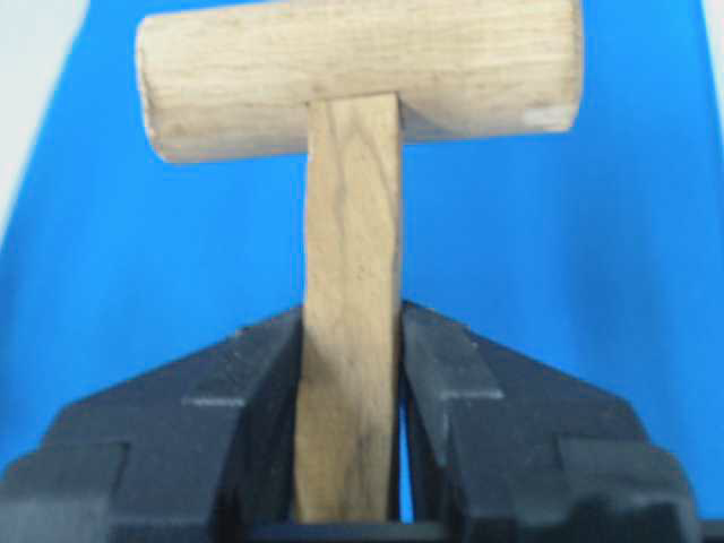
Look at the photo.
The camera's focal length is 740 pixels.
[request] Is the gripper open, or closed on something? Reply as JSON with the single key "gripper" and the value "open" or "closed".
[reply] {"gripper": "closed"}
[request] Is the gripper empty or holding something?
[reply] Holding something
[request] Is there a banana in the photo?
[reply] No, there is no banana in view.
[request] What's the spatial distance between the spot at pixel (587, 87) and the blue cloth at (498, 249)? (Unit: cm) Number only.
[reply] 7.9
